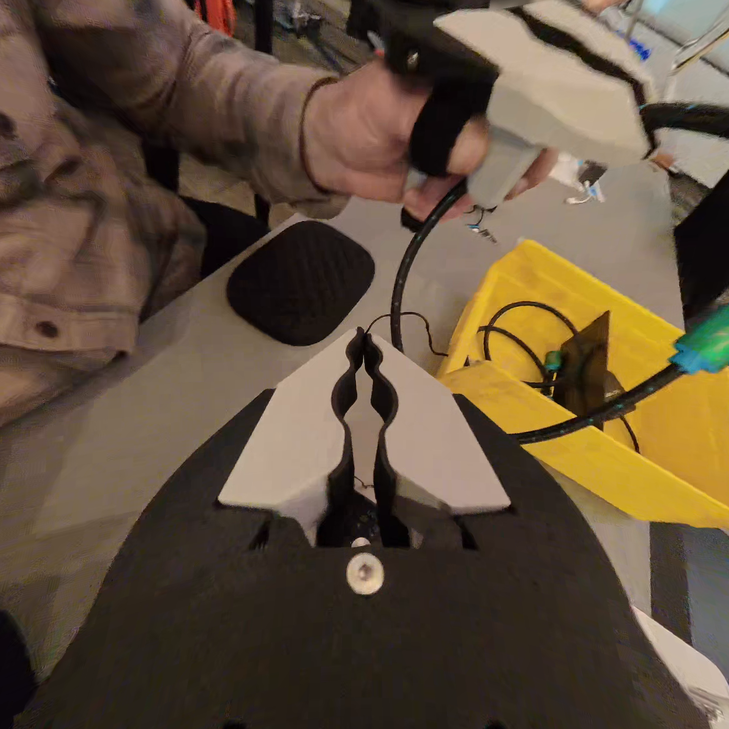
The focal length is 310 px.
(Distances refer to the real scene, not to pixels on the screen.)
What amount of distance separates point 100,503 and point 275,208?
4.969 feet

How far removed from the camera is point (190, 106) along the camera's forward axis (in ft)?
0.917

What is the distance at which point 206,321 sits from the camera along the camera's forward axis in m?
0.312

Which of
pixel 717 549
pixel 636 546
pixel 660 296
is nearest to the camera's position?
pixel 636 546

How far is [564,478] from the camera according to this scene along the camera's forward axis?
349 mm

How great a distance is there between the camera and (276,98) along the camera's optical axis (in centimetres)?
22.6

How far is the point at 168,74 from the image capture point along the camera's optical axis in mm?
272

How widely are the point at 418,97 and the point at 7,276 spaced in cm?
24.9

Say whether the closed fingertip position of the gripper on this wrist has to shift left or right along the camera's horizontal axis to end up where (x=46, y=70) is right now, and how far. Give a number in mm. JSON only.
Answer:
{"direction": "left", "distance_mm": 220}

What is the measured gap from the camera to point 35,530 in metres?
0.207

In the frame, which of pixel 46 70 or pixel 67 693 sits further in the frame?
pixel 46 70

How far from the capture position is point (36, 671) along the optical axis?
18.0 cm

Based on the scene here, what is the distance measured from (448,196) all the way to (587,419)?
0.141 metres

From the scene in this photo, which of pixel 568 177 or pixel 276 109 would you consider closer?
pixel 276 109

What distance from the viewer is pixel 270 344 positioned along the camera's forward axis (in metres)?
0.321

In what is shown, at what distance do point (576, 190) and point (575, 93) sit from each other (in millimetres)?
1043

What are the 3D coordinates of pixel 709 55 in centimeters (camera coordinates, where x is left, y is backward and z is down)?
(-335.5, -297.5, -300.5)

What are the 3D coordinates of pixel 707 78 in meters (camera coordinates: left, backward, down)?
(-3.398, -3.030, -2.830)

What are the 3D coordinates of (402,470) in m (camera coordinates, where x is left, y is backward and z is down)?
(-0.009, -0.071, 0.025)

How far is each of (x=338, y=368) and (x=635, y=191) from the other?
1.422 metres

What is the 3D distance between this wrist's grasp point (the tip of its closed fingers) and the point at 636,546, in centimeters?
40.8

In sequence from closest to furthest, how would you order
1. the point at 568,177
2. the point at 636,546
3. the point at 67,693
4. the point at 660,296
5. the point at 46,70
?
the point at 67,693
the point at 46,70
the point at 636,546
the point at 660,296
the point at 568,177

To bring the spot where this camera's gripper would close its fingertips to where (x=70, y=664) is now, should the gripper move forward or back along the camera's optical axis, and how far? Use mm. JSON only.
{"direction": "back", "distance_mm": 109}

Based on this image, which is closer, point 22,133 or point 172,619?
point 172,619

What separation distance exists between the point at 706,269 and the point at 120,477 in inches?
53.61

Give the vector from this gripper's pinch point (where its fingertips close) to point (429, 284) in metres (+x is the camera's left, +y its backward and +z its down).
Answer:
(-0.092, -0.284, -0.099)

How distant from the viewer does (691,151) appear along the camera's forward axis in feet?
11.152
